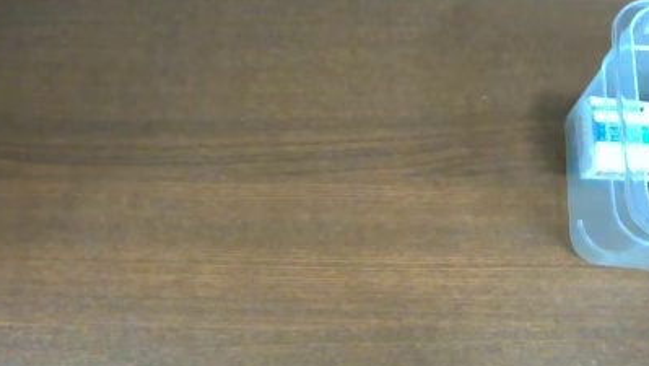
(1) For my depth test, please say which of the spot at pixel column 493, row 230 and the spot at pixel column 483, row 13 is the farther object.
(A) the spot at pixel column 483, row 13
(B) the spot at pixel column 493, row 230
Solution: A
(2) Give me the range from the camera to the spot at pixel column 513, row 142.
(A) 35.8 cm
(B) 77.9 cm
Solution: A
(3) Range to the spot at pixel column 508, row 67?
(A) 38.0 cm
(B) 23.0 cm
Solution: A
